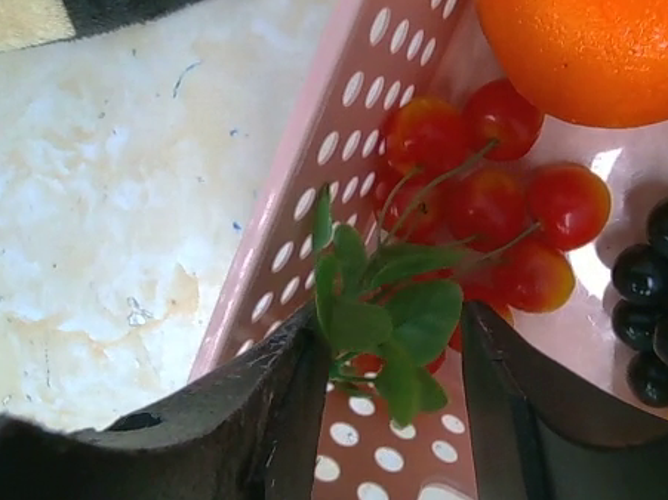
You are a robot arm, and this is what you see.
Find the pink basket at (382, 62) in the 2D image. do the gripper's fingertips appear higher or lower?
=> lower
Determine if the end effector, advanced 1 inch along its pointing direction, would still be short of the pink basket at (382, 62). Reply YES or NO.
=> YES
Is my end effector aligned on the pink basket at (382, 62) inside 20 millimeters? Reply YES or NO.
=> NO
